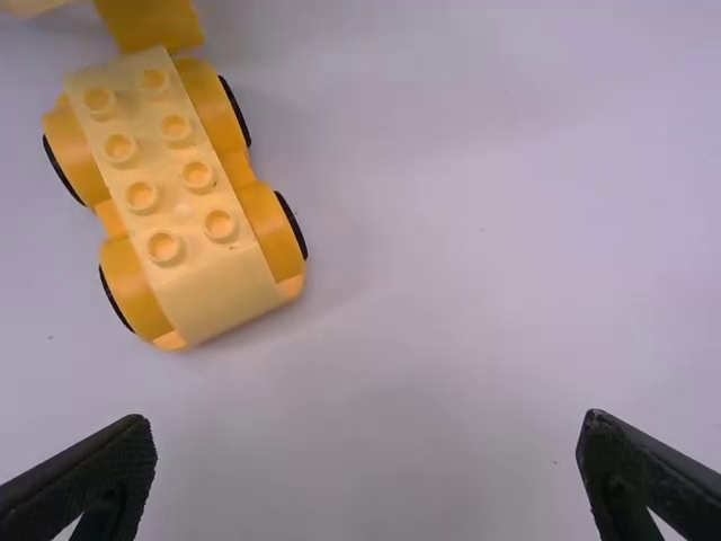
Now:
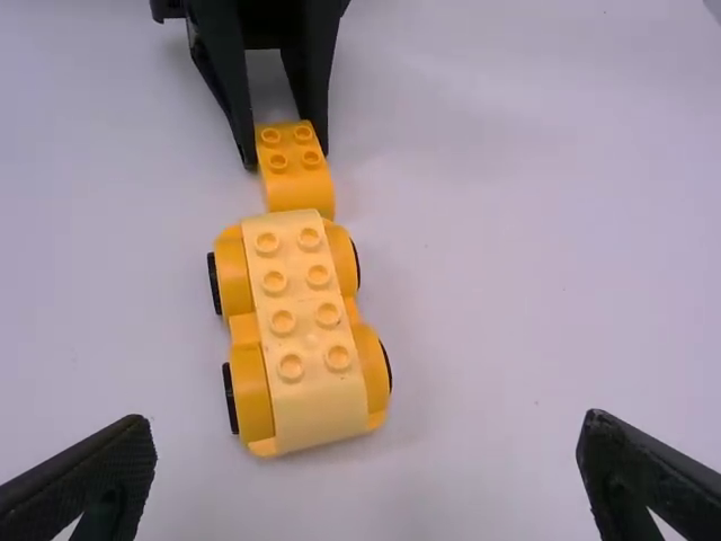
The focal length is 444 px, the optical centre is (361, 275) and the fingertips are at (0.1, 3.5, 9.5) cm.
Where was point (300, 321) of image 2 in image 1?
[163, 191]
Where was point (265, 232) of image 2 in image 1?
[93, 87]
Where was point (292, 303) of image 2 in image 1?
[149, 172]
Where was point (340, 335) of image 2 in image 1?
[219, 197]
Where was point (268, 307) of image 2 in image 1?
[120, 182]
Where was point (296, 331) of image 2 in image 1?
[162, 205]
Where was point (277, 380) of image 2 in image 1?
[152, 267]
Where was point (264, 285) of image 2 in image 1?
[108, 157]
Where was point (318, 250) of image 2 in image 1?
[168, 96]
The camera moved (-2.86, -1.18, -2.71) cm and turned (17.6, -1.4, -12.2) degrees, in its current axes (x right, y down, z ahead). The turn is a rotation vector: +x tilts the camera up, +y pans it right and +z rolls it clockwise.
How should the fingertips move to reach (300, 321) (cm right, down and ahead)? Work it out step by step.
Match in image 1: (163, 191)
Lens distortion: small
With the camera's turn undone = (163, 191) rotated by (-17.6, 1.4, 12.2) degrees = (187, 290)
Shift in x = 187 - 300 = -113 px
Pixels from centre = 187 - 361 = -174 px
Depth = (focal length · move right - pixels from centre · move ahead) / shift = (444 · (-2.86) - (-174) · (-2.71)) / (-113) = (-1269.84 - 471.54) / (-113) = -1741.38 / (-113) = 15.4 cm
Right of the camera = (x - centre x) · depth / focal length = (300 - 361) · 15.4 / 444 = -2.1 cm
Down from the camera = (y - centre y) · depth / focal length = (321 - 275) · 15.4 / 444 = 1.6 cm
From the fingertips = (right, down, depth) - fingertips = (-2.1, 1.6, 15.4) - (0.1, 3.5, 9.5) = (-2.2, -1.9, 5.9) cm
Between the fingers? no
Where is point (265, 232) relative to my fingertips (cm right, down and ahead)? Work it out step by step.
Match in image 1: (93, 87)
Lens distortion: small
With the camera's turn undone = (93, 87) rotated by (-17.6, 1.4, 12.2) degrees = (158, 189)
Shift in x = 158 - 265 = -107 px
Pixels from centre = 158 - 361 = -203 px
Depth = (focal length · move right - pixels from centre · move ahead) / shift = (444 · (-2.86) - (-203) · (-2.71)) / (-107) = (-1269.84 - 550.13) / (-107) = -1819.97 / (-107) = 17.0 cm
Right of the camera = (x - centre x) · depth / focal length = (265 - 361) · 17.0 / 444 = -3.7 cm
Down from the camera = (y - centre y) · depth / focal length = (232 - 275) · 17.0 / 444 = -1.6 cm
From the fingertips = (right, down, depth) - fingertips = (-3.7, -1.6, 17.0) - (0.1, 3.5, 9.5) = (-3.8, -5.1, 7.5) cm
Between the fingers? no
